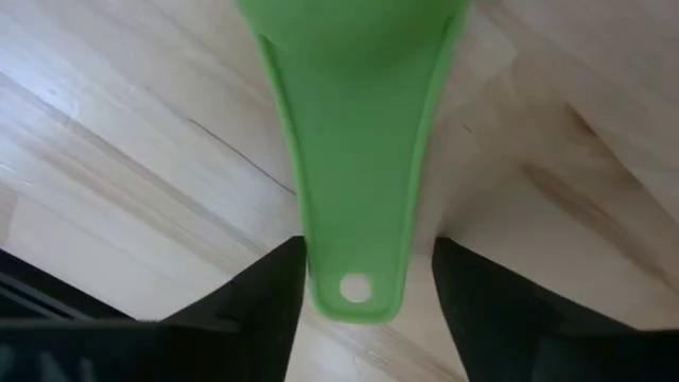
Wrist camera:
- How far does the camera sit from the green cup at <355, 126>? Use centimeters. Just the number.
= 8.5
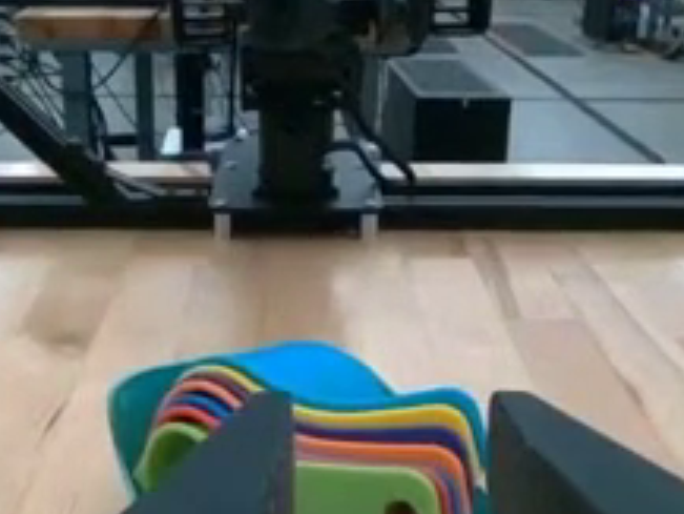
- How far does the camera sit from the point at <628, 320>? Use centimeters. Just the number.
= 61.2
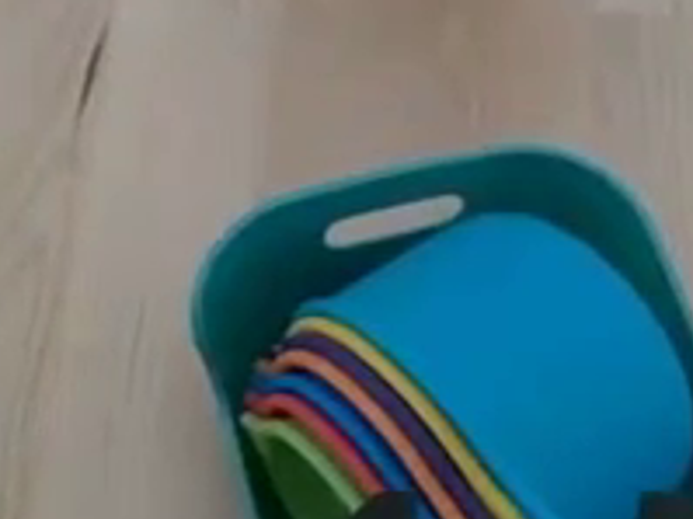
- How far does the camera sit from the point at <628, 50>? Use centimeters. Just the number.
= 34.0
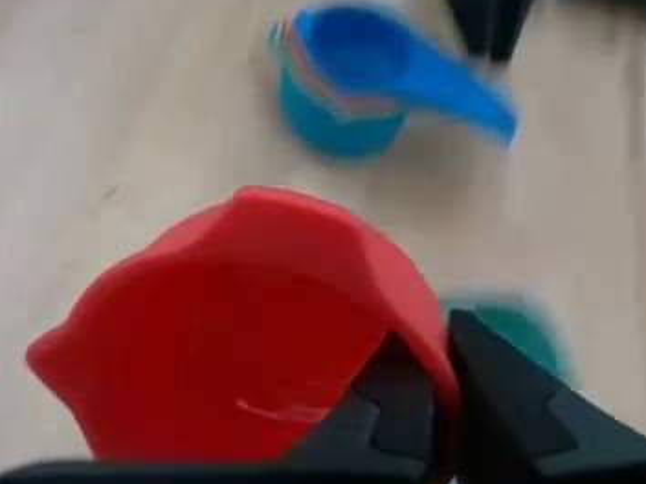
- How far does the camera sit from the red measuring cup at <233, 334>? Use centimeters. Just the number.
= 10.9
